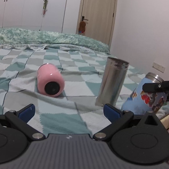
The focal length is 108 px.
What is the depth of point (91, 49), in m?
1.102
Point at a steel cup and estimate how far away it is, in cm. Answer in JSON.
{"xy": [112, 83], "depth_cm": 26.3}
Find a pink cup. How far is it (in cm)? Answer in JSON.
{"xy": [50, 82], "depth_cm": 29.6}
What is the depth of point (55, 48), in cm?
98.4
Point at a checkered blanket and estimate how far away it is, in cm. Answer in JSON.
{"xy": [12, 74], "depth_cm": 40.8}
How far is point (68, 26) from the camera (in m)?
2.091
